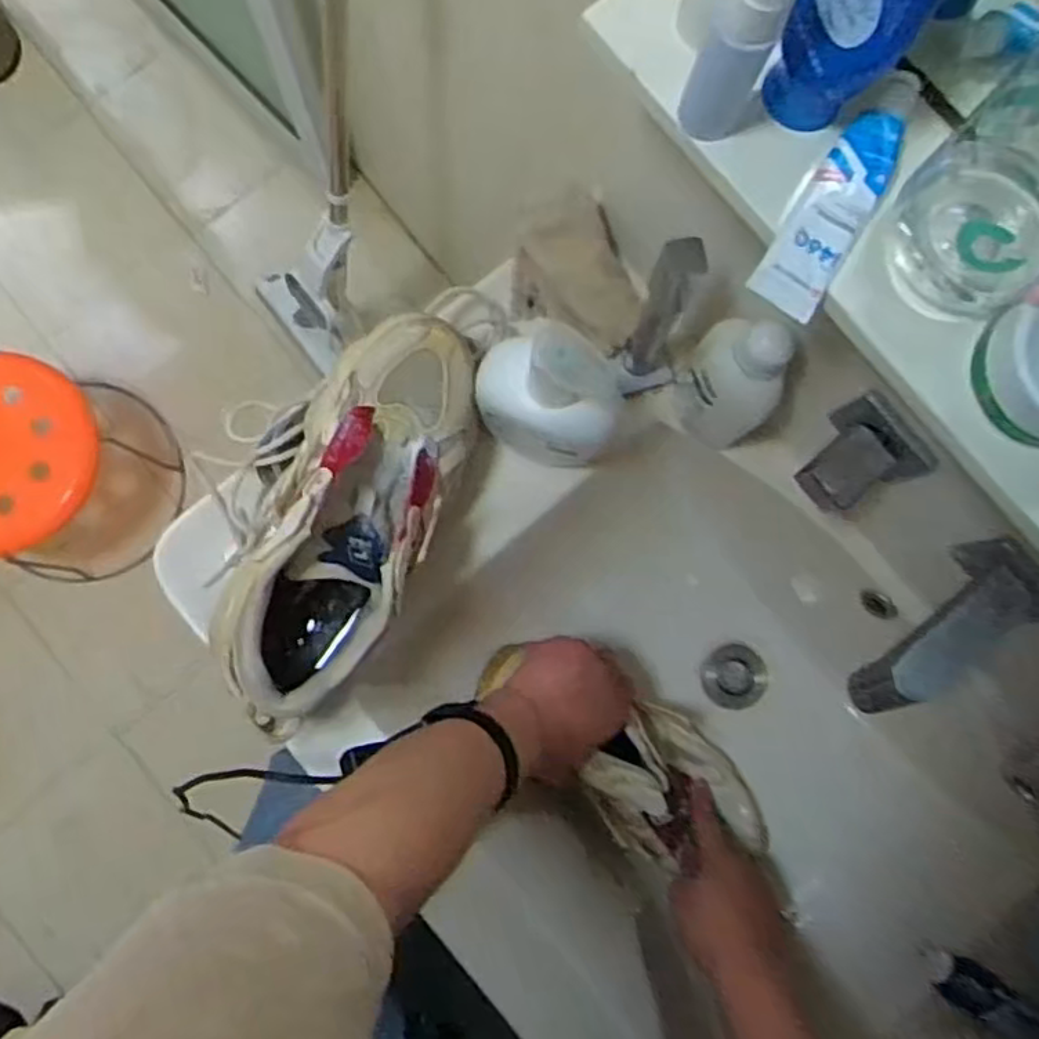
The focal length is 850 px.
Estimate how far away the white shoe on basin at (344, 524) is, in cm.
55.2
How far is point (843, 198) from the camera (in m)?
0.381
